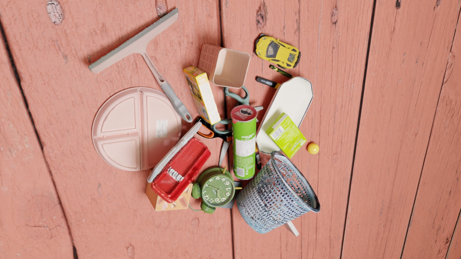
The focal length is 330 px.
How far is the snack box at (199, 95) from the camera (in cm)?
85.1
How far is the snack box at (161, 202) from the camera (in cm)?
90.2
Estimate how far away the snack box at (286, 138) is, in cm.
104.3
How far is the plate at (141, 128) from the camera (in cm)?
83.8
